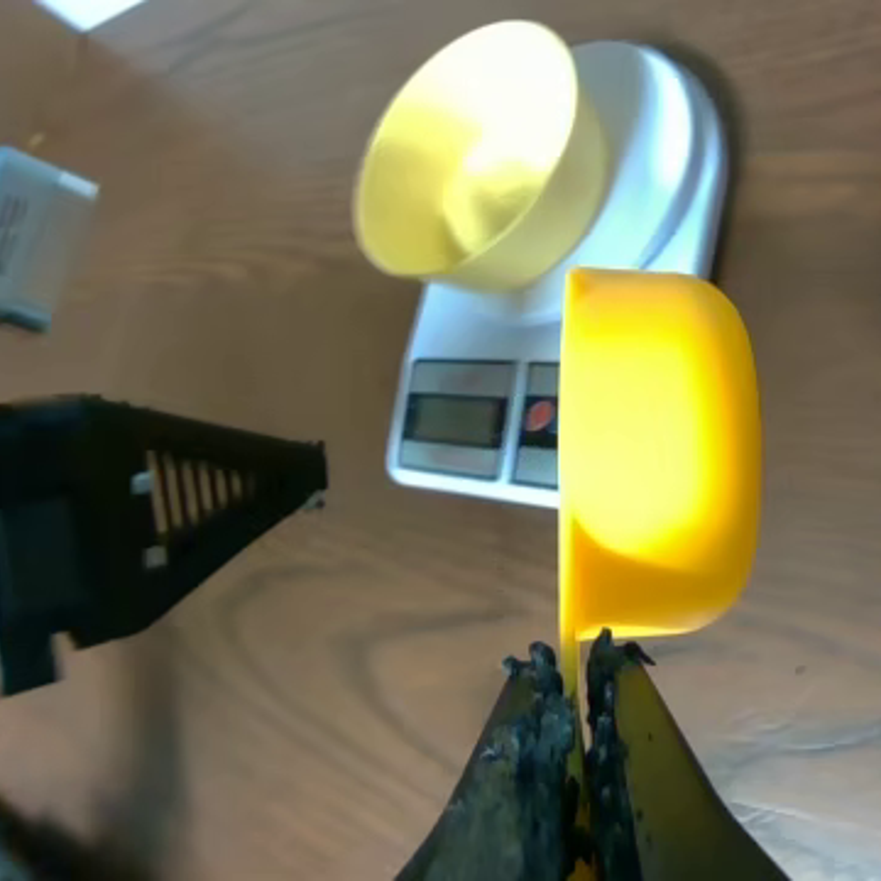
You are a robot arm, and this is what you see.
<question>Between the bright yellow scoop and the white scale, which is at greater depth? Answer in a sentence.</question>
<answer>Of the bright yellow scoop and the white scale, the one farther from the camera is the white scale.</answer>
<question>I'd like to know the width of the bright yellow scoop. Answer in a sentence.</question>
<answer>To fit around the bright yellow scoop, the fingers should spread 2.6 centimetres.</answer>
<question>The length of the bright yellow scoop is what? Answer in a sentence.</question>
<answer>A ruler laid along the bright yellow scoop would read about 4.8 centimetres.</answer>
